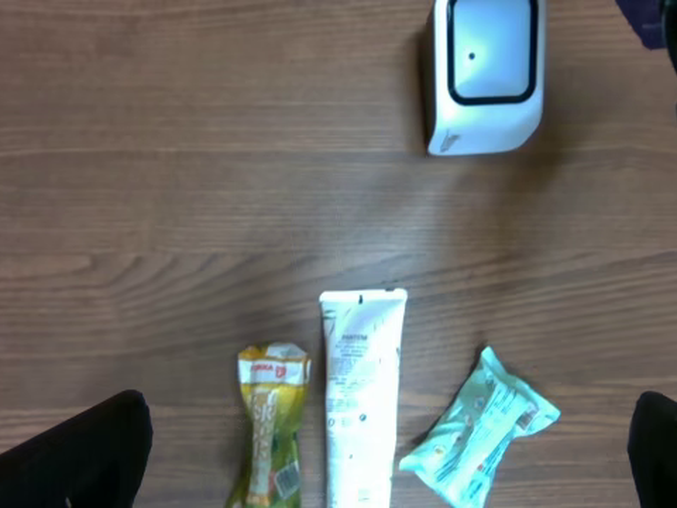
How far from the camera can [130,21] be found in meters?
0.420

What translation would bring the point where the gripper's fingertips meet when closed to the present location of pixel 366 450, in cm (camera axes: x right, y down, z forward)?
(1.3, 11.9, 25.9)

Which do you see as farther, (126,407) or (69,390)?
(69,390)

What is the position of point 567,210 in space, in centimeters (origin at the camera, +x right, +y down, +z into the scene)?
(21.7, -4.1, 41.4)

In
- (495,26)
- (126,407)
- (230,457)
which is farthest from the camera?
(230,457)

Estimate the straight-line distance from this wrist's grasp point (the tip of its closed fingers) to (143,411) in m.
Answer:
0.048

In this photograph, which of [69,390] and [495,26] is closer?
[495,26]

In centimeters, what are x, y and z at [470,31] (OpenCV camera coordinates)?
(10.1, -17.0, 34.1)

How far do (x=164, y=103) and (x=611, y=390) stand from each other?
1.576ft

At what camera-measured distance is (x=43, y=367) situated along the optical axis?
39.4cm

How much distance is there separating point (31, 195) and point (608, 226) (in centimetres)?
51.4

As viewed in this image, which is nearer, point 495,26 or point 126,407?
point 126,407

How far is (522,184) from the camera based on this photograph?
41.5cm

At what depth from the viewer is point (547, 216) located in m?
0.413

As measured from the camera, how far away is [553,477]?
0.394 meters

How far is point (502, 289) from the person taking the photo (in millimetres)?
407

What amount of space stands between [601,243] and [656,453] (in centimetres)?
38.8

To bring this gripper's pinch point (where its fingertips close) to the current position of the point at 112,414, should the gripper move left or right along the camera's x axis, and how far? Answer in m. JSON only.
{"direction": "left", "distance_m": 0.049}

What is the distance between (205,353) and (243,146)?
0.182 meters

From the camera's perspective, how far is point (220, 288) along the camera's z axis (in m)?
0.402

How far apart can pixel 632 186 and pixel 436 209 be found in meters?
0.198

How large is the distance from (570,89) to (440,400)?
0.320 meters

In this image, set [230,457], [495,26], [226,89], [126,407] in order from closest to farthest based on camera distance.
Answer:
[126,407]
[495,26]
[230,457]
[226,89]

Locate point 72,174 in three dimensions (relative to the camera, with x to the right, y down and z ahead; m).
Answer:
(-0.223, -0.067, 0.408)

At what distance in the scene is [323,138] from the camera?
41.5 cm

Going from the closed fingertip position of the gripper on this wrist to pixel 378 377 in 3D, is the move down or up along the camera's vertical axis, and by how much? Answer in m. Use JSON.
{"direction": "down", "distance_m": 0.064}

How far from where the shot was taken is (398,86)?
1.378 feet
